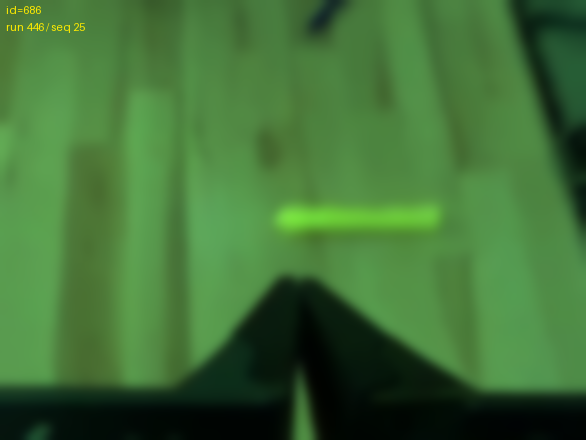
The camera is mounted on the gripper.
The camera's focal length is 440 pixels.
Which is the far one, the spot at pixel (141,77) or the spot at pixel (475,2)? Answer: The spot at pixel (475,2) is farther.
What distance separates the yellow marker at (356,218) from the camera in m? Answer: 0.327 metres.
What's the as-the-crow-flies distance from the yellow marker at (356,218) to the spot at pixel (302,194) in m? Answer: Roughly 0.046 metres.
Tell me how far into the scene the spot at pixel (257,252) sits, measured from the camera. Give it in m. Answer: The depth is 0.322 metres.
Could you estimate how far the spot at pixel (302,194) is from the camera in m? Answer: 0.343 metres or so.
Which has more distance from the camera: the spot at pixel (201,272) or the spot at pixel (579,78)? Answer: The spot at pixel (579,78) is further.
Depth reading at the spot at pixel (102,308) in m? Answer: It's about 0.290 metres away.
